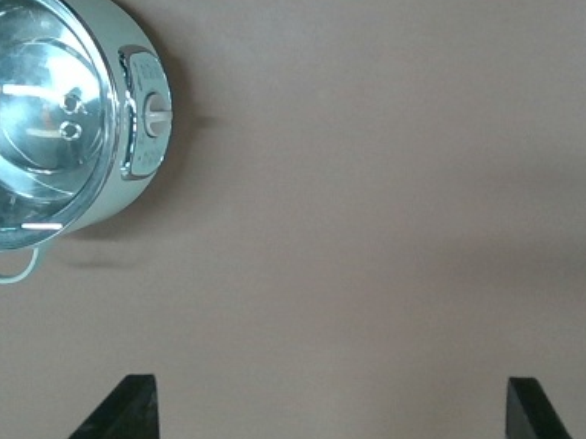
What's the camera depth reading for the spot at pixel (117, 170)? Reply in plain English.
The picture puts the spot at pixel (117, 170) at a depth of 534 mm.
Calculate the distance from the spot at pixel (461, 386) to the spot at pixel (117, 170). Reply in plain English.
The segment joining the spot at pixel (461, 386) and the spot at pixel (117, 170) has a length of 427 mm.
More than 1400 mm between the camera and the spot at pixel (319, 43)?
No
